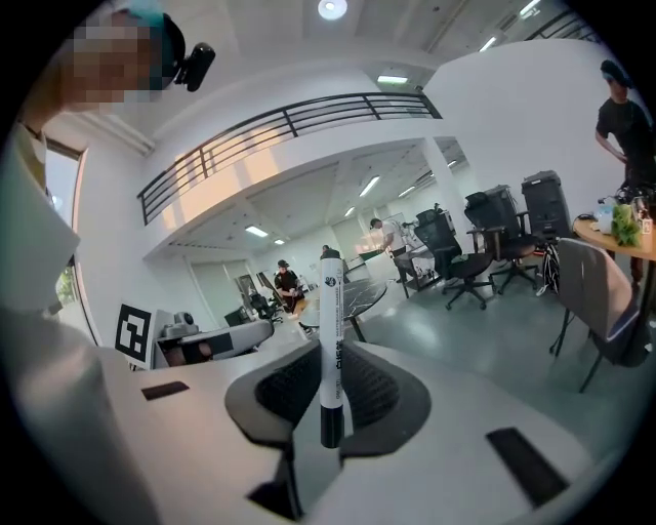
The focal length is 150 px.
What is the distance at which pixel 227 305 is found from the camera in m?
3.829

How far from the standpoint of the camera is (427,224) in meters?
1.725

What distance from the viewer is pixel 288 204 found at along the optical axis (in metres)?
3.664

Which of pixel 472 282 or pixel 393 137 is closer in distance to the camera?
pixel 472 282

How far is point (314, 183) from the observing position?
3142 mm

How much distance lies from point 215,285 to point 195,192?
9.381 feet

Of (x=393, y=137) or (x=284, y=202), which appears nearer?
(x=393, y=137)

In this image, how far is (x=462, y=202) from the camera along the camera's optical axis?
2196mm

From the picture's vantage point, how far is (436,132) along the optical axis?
2.152 metres

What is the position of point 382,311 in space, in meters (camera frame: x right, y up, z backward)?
(0.831, -0.794, -2.381)

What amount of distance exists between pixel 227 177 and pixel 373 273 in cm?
480.6

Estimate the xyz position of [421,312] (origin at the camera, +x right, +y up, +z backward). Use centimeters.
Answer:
(118.8, -65.8, -181.9)

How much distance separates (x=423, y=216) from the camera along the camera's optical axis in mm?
1756

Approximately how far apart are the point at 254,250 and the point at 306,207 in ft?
8.382

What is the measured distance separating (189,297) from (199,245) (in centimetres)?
141.3

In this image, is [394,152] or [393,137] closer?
[393,137]

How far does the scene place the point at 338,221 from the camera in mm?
5572
